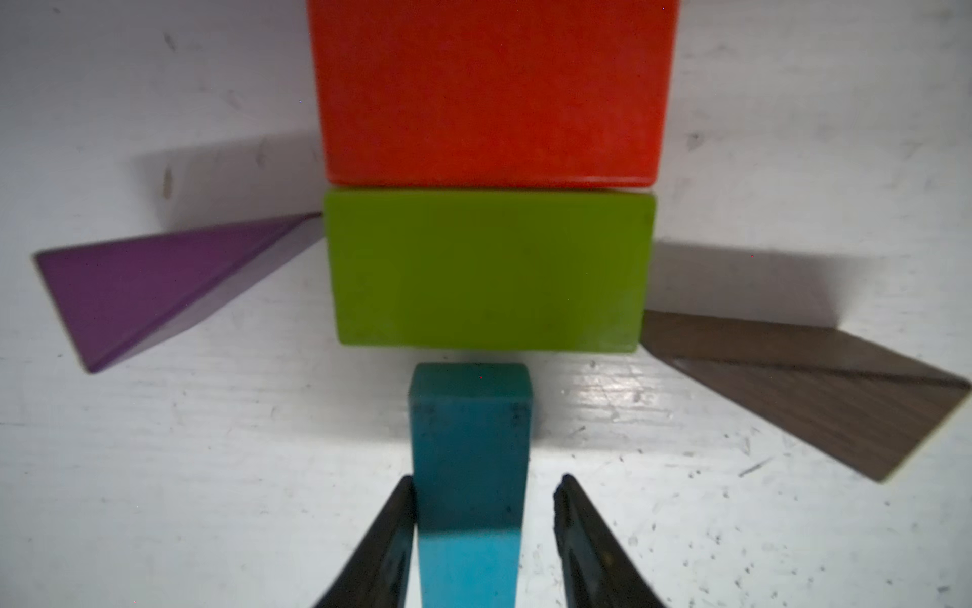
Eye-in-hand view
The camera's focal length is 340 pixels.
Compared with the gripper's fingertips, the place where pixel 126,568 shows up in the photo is lower.
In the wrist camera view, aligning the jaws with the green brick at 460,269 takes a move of 0.004 m left and 0.063 m up.
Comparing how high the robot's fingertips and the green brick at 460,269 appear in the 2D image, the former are lower.
